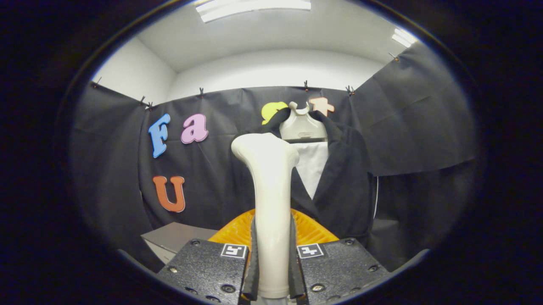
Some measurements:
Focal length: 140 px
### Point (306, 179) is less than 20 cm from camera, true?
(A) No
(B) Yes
(A) No

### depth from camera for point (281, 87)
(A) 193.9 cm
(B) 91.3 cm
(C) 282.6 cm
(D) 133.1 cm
(B) 91.3 cm

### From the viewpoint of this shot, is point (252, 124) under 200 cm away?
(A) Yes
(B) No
(A) Yes

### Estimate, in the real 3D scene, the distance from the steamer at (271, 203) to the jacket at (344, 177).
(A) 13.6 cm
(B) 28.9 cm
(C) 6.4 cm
(B) 28.9 cm

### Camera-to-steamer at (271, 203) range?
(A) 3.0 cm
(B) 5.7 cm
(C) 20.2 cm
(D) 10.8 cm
(D) 10.8 cm

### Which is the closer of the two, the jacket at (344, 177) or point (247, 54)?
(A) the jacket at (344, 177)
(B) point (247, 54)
(A) the jacket at (344, 177)

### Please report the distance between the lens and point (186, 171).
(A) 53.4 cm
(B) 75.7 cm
(B) 75.7 cm

